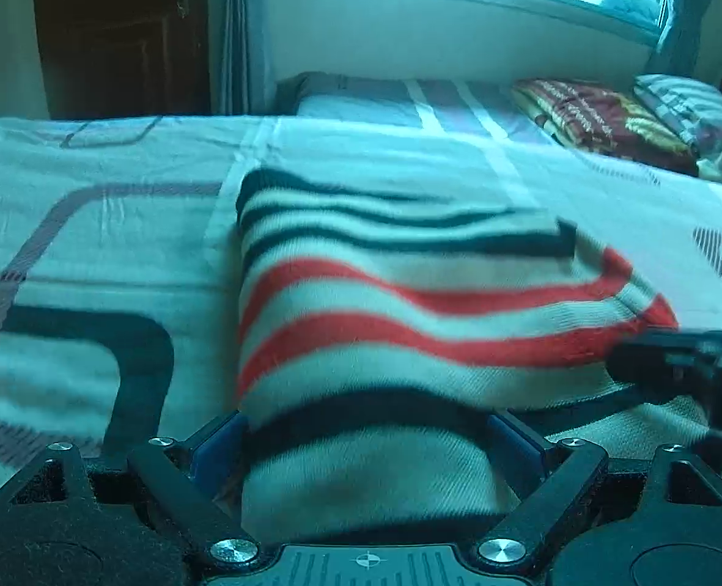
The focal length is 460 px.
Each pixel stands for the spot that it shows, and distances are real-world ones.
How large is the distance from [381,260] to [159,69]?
186.9 centimetres

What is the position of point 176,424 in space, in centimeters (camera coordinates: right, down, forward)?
(-8.3, 5.8, 18.8)

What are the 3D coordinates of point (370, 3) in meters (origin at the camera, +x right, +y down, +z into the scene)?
(0.033, -1.128, 1.533)

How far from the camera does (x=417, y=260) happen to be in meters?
0.224

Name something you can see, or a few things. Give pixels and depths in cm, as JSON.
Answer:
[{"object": "bed sheet", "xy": [63, 266], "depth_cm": 25.5}, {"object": "dark door", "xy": [125, 3], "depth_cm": 140.5}, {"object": "small knit garment", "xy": [400, 309], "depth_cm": 18.1}]

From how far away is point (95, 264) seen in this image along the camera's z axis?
10.23 inches

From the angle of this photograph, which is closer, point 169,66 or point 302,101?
point 302,101

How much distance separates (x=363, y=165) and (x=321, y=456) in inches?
11.66

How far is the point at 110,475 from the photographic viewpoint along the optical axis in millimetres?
84

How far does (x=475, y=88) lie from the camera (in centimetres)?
167.8

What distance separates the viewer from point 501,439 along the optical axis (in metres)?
0.132

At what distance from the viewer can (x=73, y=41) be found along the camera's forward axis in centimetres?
145.8

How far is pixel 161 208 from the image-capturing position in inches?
12.31

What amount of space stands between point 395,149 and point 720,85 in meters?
2.284

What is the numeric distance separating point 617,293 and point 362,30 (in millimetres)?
1726

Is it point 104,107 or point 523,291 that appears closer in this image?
point 523,291

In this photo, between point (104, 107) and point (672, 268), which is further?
point (104, 107)

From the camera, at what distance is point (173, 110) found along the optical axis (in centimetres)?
172.8
